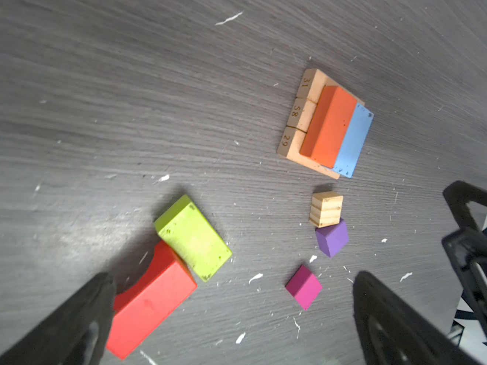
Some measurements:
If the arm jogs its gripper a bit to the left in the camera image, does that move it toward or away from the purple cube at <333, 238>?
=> Away from.
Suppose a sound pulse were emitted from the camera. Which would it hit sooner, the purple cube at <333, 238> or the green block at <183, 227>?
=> The green block.
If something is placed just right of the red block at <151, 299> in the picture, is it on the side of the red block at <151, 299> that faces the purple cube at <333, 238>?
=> Yes.
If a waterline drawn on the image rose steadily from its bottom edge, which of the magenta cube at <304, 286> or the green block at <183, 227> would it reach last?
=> The green block.
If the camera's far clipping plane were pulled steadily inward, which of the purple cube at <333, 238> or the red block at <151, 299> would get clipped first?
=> The purple cube.
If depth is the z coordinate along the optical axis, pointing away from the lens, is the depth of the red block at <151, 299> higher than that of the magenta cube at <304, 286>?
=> No.
